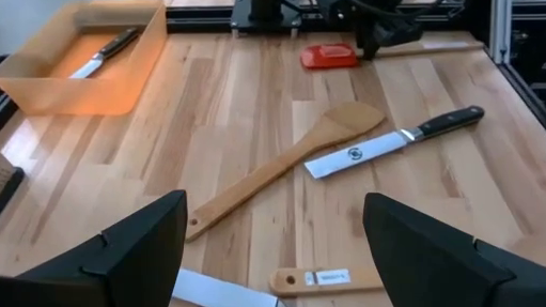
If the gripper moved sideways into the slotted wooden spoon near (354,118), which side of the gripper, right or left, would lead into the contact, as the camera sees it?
Right
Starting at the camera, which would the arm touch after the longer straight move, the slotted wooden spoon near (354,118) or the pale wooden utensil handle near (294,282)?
The slotted wooden spoon
